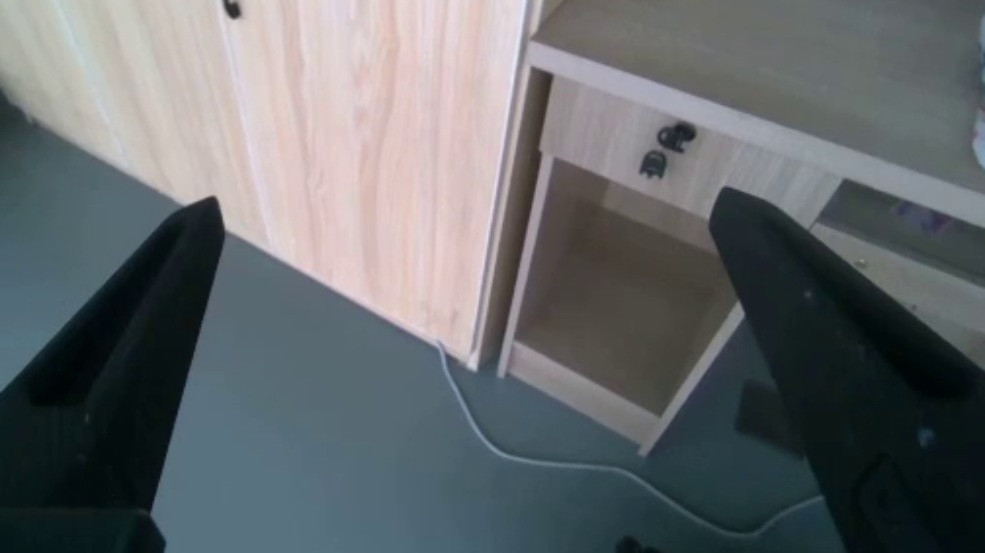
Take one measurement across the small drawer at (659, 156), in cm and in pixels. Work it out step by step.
Real span: about 27.9 cm
Endpoints: (548, 116), (816, 214)
Apparent span = sqrt((816 - 548)^2 + (214 - 116)^2) = 285 px
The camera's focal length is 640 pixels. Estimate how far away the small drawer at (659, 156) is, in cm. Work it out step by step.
Depth = focal length * real span / apparent span = 640 * 27.9 / 285 = 62.7 cm
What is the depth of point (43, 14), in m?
1.109
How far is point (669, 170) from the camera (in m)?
0.667
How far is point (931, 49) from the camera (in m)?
0.646
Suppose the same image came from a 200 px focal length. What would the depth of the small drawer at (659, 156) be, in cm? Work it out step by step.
Depth = focal length * real span / apparent span = 200 * 27.9 / 285 = 19.6 cm
